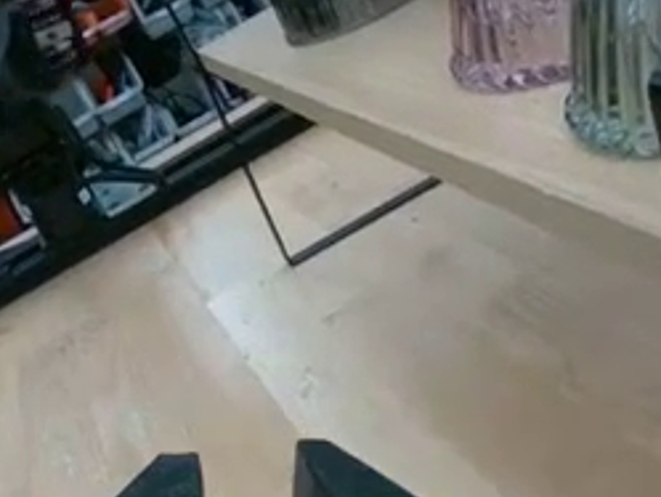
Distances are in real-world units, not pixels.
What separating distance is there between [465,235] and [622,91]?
319 mm

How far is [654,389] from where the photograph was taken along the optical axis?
0.346 meters

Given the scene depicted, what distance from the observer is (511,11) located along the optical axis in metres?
0.245

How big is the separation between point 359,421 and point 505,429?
0.068 m

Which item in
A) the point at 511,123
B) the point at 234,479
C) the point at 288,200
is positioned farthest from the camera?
the point at 288,200

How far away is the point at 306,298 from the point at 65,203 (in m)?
0.315

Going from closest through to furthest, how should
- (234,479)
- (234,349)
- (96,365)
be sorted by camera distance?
(234,479), (234,349), (96,365)

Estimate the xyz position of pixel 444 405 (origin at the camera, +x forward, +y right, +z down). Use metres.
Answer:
(0.382, 0.048, 0.068)

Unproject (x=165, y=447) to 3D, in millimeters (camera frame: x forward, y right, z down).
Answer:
(432, -85, 103)

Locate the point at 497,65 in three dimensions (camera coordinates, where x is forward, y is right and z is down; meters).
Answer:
(0.250, 0.043, -0.049)

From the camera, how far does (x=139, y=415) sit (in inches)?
18.58

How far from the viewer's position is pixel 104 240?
751mm

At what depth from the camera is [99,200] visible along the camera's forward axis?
30.36 inches

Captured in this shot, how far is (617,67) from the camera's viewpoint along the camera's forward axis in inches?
7.42

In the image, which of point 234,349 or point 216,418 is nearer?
point 216,418

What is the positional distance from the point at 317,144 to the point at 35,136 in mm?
237

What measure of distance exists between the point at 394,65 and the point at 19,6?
0.333 m

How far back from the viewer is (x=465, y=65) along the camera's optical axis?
0.262 metres

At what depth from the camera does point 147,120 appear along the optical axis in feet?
8.048

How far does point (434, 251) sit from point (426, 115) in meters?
0.254

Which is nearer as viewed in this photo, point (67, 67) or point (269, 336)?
point (269, 336)

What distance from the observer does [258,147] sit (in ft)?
2.575

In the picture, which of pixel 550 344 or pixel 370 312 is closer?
pixel 550 344
